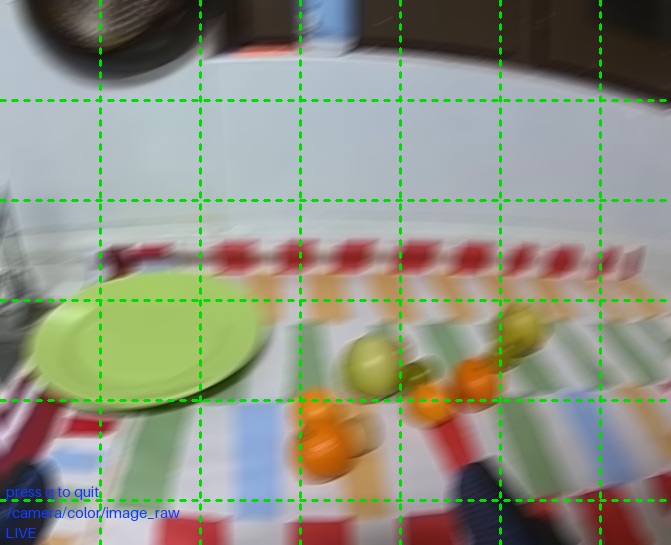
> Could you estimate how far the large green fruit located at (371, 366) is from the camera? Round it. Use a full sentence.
From the lens, the large green fruit located at (371, 366) is about 36 centimeters away.
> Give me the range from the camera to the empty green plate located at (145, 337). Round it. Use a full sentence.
Relative to the camera, the empty green plate located at (145, 337) sits at a depth of 42 centimeters.
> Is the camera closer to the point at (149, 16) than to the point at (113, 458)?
No
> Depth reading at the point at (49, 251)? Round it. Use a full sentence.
From where the picture was taken, the point at (49, 251) is about 52 centimeters away.
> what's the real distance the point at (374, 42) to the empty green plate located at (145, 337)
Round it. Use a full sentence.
Between the point at (374, 42) and the empty green plate located at (145, 337), the distance is 43 centimeters.
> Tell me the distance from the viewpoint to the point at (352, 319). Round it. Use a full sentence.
The distance between the lens and the point at (352, 319) is 48 centimeters.
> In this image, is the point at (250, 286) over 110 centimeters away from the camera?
No
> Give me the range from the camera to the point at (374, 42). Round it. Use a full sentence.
From the lens, the point at (374, 42) is about 55 centimeters away.
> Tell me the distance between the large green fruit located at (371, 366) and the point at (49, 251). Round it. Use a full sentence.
The Euclidean distance from the large green fruit located at (371, 366) to the point at (49, 251) measures 42 centimeters.
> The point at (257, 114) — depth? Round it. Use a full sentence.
From where the picture was taken, the point at (257, 114) is about 50 centimeters away.
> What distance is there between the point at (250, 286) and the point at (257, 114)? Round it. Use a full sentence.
Going straight from the point at (250, 286) to the point at (257, 114) covers 19 centimeters.
